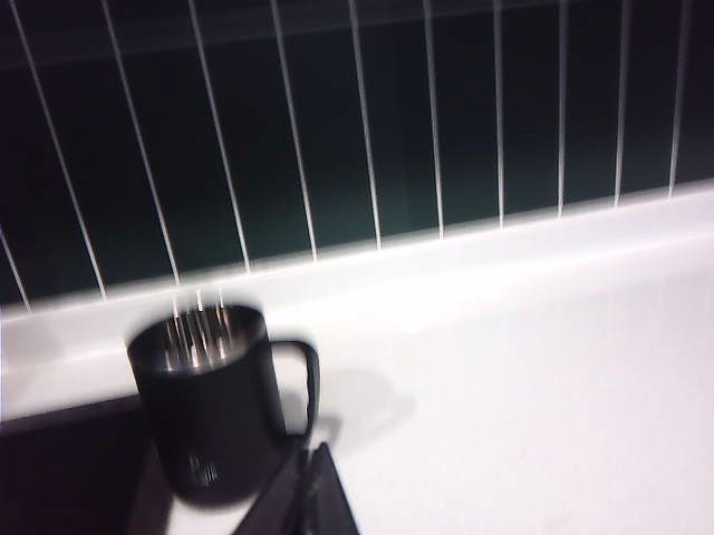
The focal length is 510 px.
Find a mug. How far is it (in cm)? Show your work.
Position in the image: (227, 409)
Edges: (150, 425), (318, 370)
Size in the image = √((318 - 150)² + (425 - 370)²) = 177 px
Actual size ≈ 10.5 cm
Depth = focal length × actual size / size in the image = 510 × 10.5 / 177 = 30.3 cm
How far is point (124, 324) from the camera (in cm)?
55.8
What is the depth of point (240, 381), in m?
0.302
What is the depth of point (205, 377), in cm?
28.9
